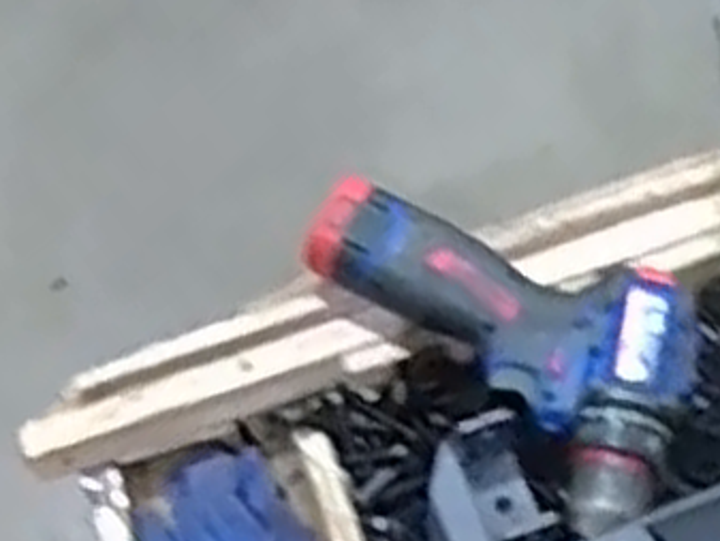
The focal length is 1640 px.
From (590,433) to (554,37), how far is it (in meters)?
0.954

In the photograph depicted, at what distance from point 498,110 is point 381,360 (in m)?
0.853

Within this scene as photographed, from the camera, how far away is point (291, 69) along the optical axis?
1682mm

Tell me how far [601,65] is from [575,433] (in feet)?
3.064

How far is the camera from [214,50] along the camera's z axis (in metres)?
1.680

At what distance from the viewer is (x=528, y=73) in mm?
1689

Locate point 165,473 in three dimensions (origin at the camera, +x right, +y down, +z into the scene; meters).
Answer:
(-0.105, 0.110, 0.899)

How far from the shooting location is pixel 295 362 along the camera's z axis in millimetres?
858

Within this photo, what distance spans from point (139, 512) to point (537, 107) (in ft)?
2.952

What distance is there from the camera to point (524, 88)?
168.3 centimetres

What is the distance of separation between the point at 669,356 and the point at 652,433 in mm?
39

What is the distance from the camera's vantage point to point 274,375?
854 mm

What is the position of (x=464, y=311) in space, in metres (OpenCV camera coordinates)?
(0.052, 0.020, 0.816)

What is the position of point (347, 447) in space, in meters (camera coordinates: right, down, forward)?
(-0.006, 0.092, 0.851)

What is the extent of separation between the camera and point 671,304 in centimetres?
80.5

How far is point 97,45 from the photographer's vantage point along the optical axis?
168.8 centimetres

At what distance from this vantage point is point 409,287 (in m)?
0.814
